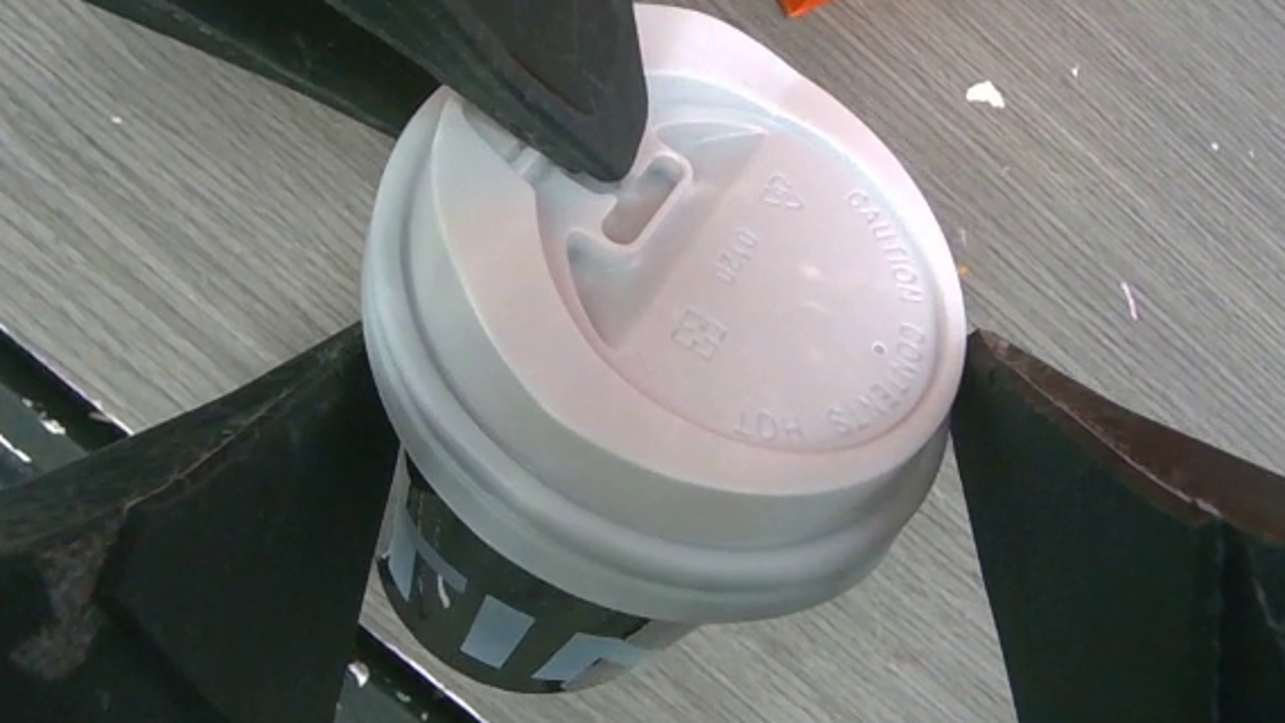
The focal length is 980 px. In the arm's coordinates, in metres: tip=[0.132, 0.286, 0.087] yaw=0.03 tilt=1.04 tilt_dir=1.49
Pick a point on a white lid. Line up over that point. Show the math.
White lid: pixel (669, 342)
Spot straight below the gripper: (675, 354)
Offset right in the picture ≈ -0.006 m
Offset up in the picture ≈ 0.000 m
Picture right, in the arm's axes = (cos(yaw), sin(yaw)) = (cos(0.03), sin(0.03)) = (1.000, 0.030)
Picture up, in the arm's axes = (-sin(yaw), cos(yaw)) = (-0.030, 1.000)
Move = offset right × picture right + offset up × picture up = -0.006 × (1.000, 0.030) + 0.000 × (-0.030, 1.000) = (-0.006, 0.000) m
Target = tip + move = (0.132, 0.286) + (-0.006, 0.000) = (0.126, 0.286) m
Distance to move = √((-0.006)² + 0.000²) = 0.006 m
Lined up to begin with (within 0.02 m)? 0.006 < 0.02, so yes
